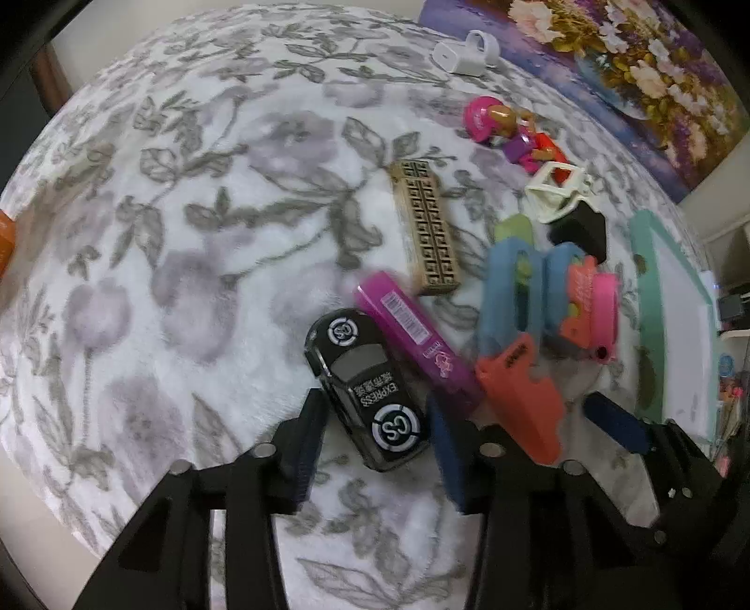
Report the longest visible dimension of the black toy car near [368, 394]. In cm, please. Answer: 6.8
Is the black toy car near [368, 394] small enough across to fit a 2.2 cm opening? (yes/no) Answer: No.
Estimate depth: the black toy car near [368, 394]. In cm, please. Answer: 10.4
